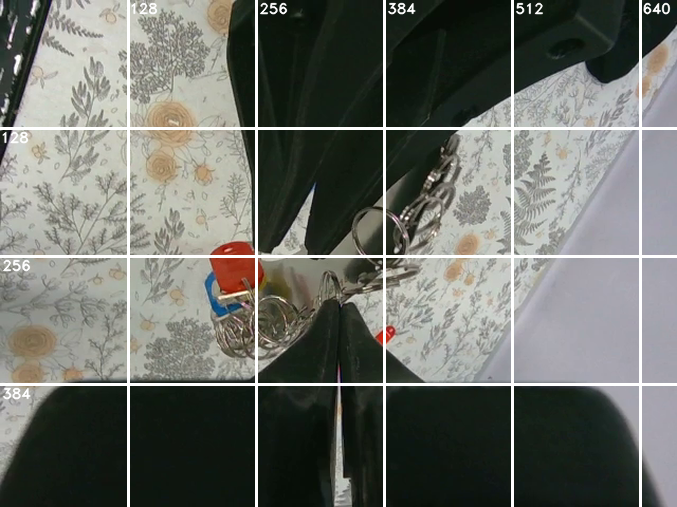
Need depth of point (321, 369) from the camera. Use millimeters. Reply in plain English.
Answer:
Close to 85mm.
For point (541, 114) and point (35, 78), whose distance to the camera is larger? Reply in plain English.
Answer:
Farther: point (541, 114)
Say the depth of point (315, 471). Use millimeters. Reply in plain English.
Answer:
Roughly 63mm from the viewpoint.
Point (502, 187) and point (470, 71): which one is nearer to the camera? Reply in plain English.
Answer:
That's point (470, 71).
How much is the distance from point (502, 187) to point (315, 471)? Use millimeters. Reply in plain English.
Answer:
I get 576mm.
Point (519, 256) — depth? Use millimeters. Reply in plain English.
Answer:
About 647mm.
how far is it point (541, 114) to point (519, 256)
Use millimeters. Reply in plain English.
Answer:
That's roughly 213mm.
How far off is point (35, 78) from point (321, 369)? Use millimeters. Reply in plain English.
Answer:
That's roughly 386mm.
